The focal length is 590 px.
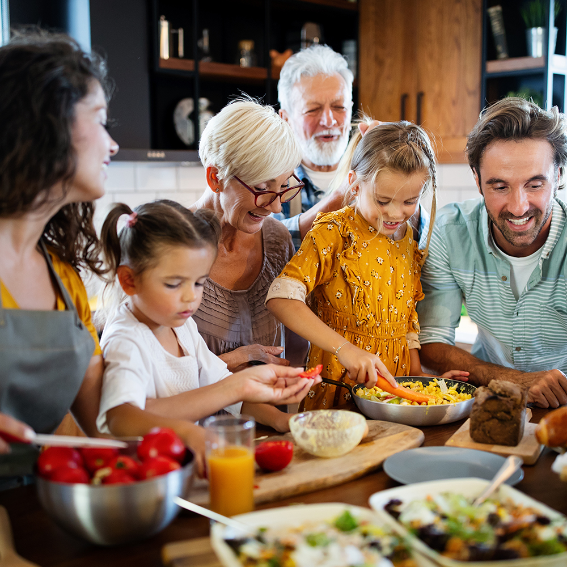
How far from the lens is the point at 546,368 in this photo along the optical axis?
2043mm

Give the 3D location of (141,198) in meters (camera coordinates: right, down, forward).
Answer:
(-0.89, -0.53, 3.71)

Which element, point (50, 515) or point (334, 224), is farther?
point (334, 224)

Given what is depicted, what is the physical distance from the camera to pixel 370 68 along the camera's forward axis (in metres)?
3.78

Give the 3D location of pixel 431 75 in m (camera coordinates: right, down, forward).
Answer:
(0.91, -1.28, 3.62)

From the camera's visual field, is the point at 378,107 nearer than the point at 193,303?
No

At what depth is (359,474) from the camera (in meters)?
1.17

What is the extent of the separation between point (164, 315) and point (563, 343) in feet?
4.55

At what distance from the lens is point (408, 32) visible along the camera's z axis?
12.1 ft

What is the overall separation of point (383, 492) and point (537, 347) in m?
1.30

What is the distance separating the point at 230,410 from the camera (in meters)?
1.60

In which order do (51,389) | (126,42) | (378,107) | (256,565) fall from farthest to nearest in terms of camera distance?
1. (378,107)
2. (126,42)
3. (51,389)
4. (256,565)

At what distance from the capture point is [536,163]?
1885 millimetres

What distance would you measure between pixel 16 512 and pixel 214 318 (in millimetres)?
990

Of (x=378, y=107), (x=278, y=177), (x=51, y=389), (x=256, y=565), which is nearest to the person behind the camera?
(x=256, y=565)

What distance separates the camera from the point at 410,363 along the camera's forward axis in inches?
79.3

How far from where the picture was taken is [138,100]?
127 inches

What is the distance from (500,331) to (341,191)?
0.76 meters

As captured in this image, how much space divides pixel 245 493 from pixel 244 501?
0.01 metres

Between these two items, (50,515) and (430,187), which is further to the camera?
(430,187)

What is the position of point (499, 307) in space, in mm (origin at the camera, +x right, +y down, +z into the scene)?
(751, 84, 2057)

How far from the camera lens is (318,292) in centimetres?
199

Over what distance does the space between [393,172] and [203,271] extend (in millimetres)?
692
